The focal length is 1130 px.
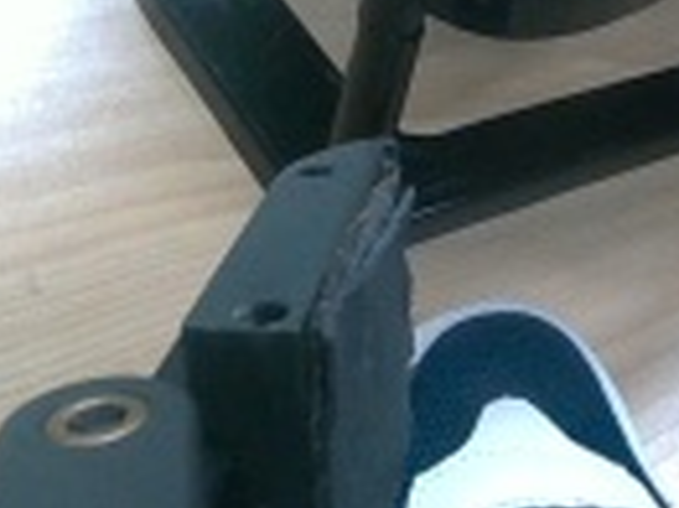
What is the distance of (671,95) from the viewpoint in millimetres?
378

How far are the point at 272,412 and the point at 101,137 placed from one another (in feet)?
0.864

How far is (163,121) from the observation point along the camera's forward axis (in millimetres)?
343

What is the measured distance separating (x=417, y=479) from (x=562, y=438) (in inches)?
1.31

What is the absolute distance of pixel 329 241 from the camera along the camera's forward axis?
9.4cm

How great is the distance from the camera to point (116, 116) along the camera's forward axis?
34.1cm

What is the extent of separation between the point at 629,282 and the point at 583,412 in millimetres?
101

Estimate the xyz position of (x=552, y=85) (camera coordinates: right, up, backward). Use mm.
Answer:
(75, 59, -388)

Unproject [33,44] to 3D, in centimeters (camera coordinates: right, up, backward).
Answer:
(-8.7, 6.2, -35.5)

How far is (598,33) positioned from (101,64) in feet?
0.585

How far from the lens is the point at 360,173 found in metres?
0.107

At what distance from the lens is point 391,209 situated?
0.344 ft

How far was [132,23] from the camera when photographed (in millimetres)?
369

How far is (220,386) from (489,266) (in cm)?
25.0

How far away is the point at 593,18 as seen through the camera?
259 mm

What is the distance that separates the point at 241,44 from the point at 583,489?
19.1 cm

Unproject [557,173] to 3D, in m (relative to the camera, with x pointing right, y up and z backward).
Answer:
(0.068, 0.025, -0.345)

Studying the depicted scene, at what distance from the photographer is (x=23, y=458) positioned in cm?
7.6
